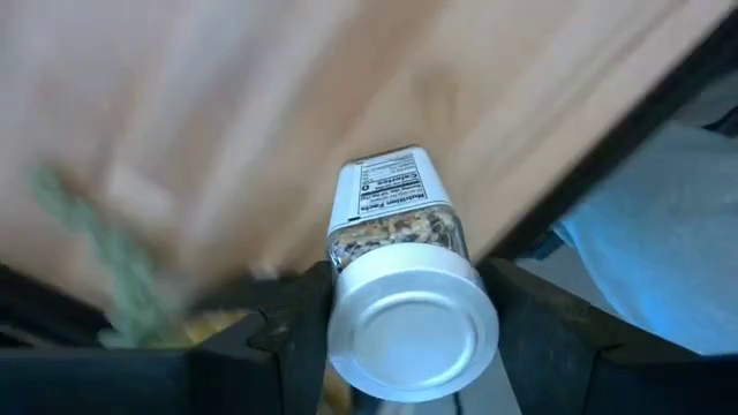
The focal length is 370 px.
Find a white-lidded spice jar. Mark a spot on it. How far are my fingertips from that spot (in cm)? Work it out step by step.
Where the fingertips would meet: at (406, 275), depth ≈ 11.0 cm
White-lidded spice jar: at (403, 293), depth ≈ 8.4 cm
Ahead = object depth - fingertip depth = 8.4 - 11.0 = -2.6 cm
Right of the fingertips ≈ -0.3 cm
Down from the fingertips ≈ 0.0 cm
Distance = sqrt(ahead^2 + right^2 + down^2) = sqrt((-2.6)^2 + (-0.3)^2 + 0.0^2) = 2.6 cm
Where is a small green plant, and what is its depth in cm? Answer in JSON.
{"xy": [99, 241], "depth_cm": 20.0}
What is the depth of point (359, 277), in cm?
8.7
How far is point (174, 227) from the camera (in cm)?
20.0
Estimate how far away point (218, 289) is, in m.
0.22
